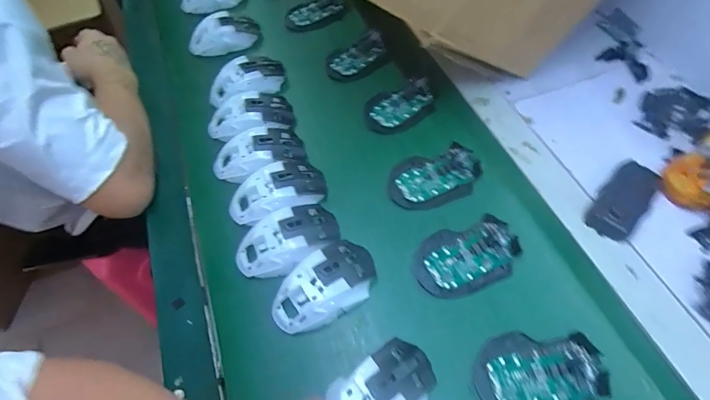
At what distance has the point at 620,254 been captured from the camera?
42.6 centimetres

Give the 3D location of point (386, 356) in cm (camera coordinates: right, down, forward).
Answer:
(2.9, 14.5, 36.0)

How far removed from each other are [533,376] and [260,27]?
639mm

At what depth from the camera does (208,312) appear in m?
0.418

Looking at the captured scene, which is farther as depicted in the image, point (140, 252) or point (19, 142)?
point (140, 252)

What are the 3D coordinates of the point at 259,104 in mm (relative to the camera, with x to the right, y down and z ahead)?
(-130, -130, 531)

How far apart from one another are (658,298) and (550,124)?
0.254 m

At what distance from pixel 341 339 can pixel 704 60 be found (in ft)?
2.139

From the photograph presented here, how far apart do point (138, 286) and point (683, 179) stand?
0.865 metres

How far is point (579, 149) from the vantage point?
1.707ft

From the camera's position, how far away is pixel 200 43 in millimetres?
632

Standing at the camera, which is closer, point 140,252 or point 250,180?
point 250,180

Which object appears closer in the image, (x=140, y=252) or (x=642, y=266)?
(x=642, y=266)

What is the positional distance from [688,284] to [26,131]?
673 mm

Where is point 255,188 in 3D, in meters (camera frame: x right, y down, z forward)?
(-0.119, -0.014, 0.464)

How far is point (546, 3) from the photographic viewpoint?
453mm

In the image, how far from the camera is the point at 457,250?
43.3 cm

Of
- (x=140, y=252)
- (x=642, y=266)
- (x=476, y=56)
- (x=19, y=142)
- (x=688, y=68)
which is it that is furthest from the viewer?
(x=140, y=252)

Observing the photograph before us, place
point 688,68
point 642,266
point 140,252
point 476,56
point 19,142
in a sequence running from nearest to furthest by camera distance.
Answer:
point 19,142 < point 642,266 < point 476,56 < point 688,68 < point 140,252

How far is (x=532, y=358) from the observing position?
36.9 cm

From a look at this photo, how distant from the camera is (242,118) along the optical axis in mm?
523

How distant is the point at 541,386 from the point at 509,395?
31 mm

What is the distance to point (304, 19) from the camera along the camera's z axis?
0.659 meters
